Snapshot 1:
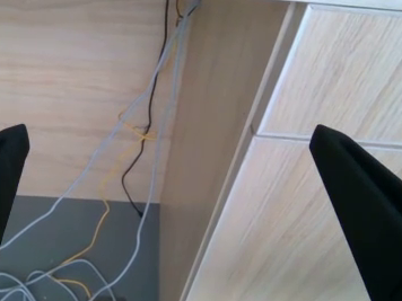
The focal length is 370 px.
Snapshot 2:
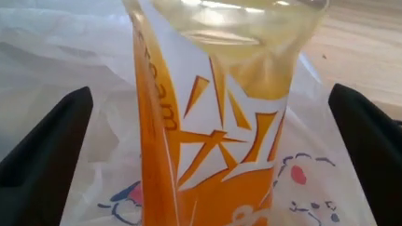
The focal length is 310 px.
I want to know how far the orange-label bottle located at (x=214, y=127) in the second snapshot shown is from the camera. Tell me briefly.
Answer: About 9.1 cm from the camera.
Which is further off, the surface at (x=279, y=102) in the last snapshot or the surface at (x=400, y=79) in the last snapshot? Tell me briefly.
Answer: The surface at (x=400, y=79) in the last snapshot.
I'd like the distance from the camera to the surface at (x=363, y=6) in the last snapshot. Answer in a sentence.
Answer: It's 33.9 cm away.
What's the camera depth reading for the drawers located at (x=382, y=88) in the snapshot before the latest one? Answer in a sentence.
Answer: That's 32.6 cm.
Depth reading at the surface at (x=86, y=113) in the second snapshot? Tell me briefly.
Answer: Somewhere near 11.2 cm.
